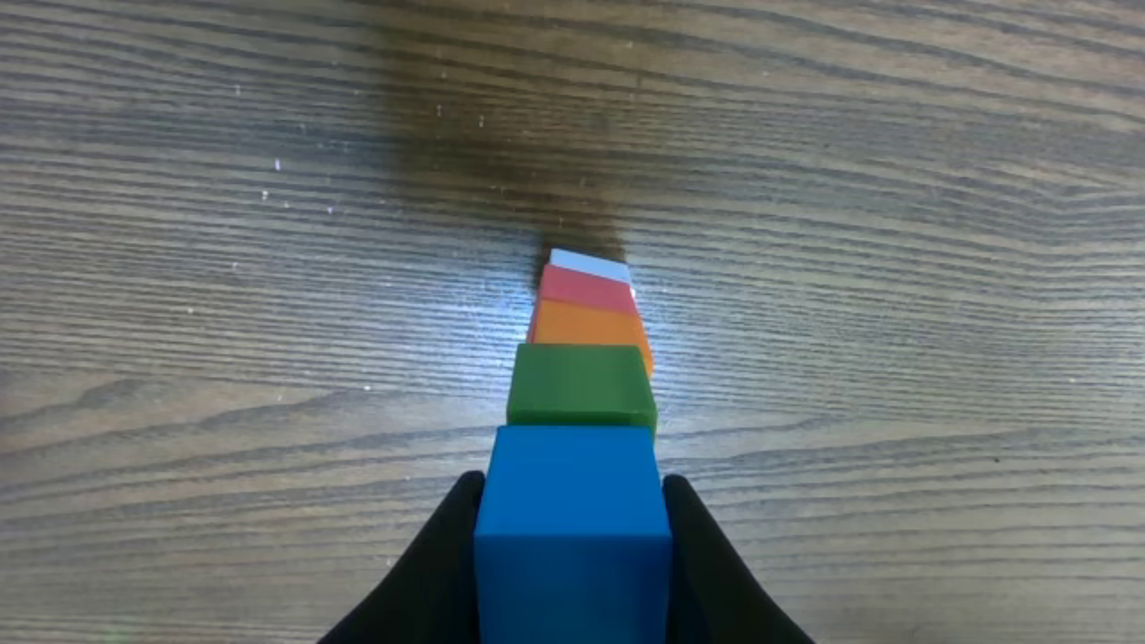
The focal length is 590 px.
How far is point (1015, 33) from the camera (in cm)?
17.3
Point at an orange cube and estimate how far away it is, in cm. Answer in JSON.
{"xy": [569, 322], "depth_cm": 14.3}
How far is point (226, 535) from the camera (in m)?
0.24
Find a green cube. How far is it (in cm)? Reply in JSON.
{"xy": [582, 385], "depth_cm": 10.9}
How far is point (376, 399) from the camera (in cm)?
21.4
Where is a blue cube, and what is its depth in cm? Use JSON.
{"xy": [575, 535], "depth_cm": 7.8}
